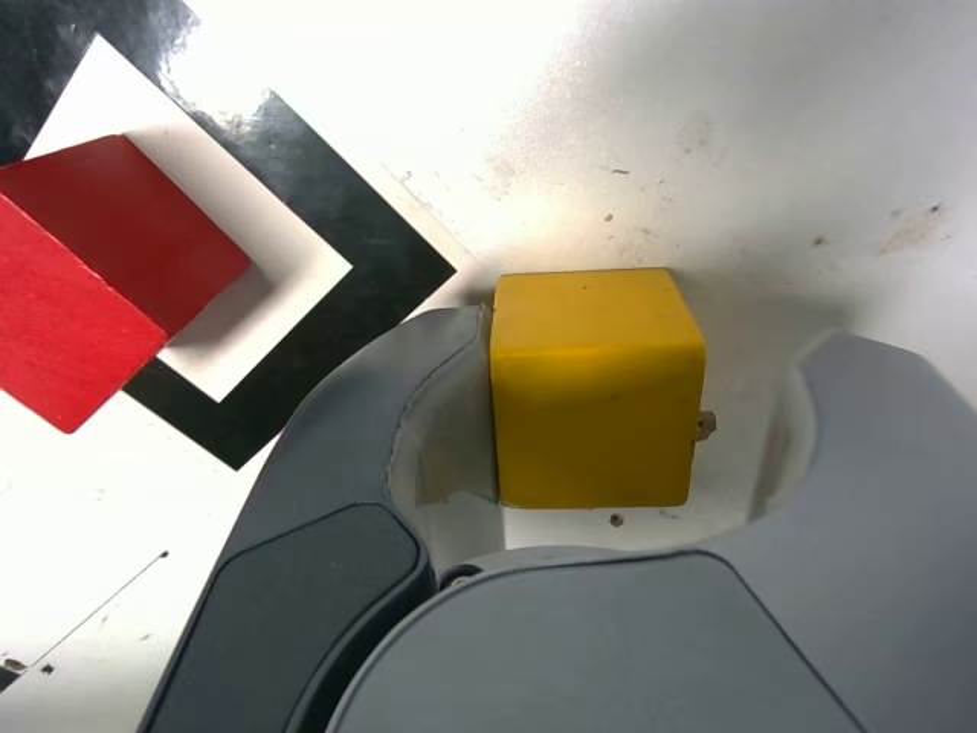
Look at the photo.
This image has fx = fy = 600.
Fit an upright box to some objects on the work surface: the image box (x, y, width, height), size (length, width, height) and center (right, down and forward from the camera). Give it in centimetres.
- yellow cube: [490, 269, 215, 240]; [3.7, 3.5, 4.6]; [2.1, 0.1, 13.1] cm

